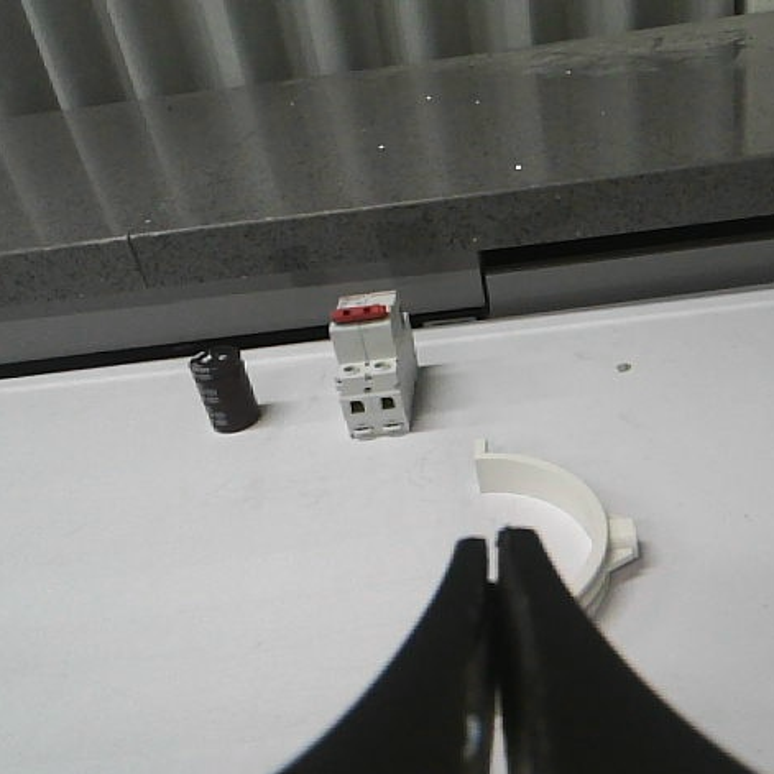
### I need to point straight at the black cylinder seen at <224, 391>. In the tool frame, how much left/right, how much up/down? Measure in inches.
Left: 6.4 inches / down: 4.3 inches.

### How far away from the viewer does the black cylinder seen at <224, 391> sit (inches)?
19.1 inches.

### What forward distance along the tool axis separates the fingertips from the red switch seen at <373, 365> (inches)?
13.1 inches.

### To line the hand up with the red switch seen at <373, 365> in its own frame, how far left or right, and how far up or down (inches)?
Left: 2.8 inches / down: 3.3 inches.

